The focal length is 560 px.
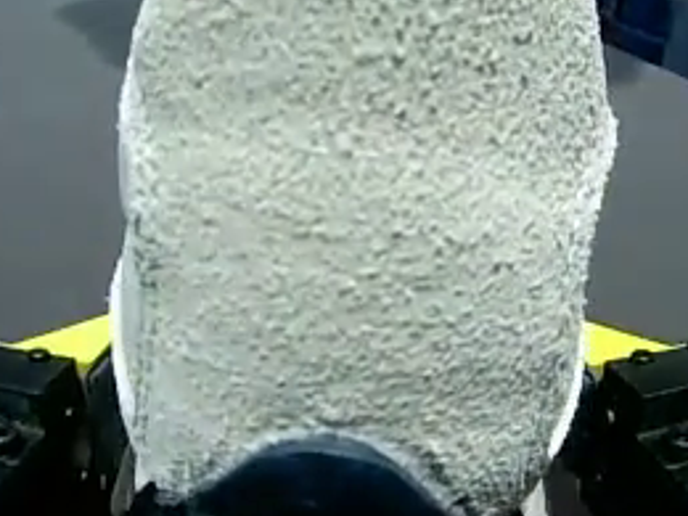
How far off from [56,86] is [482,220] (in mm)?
324

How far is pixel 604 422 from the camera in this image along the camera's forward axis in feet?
0.26

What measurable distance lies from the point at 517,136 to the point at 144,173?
4.3cm

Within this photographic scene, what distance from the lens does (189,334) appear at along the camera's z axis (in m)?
0.07

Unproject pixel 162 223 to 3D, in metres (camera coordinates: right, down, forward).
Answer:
(-0.021, -0.003, 0.063)

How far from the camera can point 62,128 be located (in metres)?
0.26

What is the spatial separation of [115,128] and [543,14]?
252mm

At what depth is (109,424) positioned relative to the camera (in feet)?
0.29

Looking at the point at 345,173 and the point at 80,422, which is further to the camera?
the point at 80,422

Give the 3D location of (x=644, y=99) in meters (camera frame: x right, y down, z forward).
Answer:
(0.203, -0.097, 0.327)

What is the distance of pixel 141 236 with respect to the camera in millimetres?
65

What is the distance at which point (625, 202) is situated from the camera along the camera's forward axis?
0.22 metres

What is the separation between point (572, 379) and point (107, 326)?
0.08 metres

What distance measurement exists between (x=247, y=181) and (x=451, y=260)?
24 mm

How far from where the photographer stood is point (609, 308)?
0.17 m

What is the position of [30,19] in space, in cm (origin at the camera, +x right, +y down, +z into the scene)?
(-30.2, -20.6, 43.5)

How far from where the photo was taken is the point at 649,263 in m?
0.19

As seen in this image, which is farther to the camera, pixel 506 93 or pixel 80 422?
pixel 80 422

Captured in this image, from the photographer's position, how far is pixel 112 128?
26.2cm

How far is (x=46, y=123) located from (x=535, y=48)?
0.28 meters
